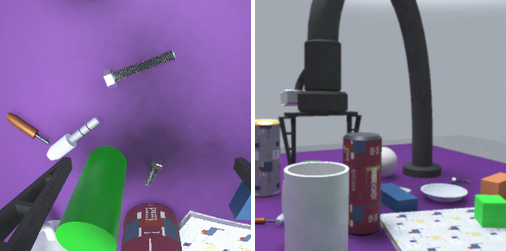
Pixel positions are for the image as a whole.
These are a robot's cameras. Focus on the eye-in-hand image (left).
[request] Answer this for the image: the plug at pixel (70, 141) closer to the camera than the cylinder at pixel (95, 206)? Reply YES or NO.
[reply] NO.
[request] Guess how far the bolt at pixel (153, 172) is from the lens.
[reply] The camera sees the bolt at pixel (153, 172) at a depth of 18.1 cm.
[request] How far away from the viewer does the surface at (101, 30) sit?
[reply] The z-distance from the camera to the surface at (101, 30) is 14.9 cm.
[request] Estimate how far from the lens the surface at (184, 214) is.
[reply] The range from the camera to the surface at (184, 214) is 20.6 cm.
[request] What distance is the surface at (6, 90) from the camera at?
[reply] In camera coordinates, the surface at (6, 90) has a depth of 17.2 cm.
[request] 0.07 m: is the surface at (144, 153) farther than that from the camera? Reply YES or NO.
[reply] YES.
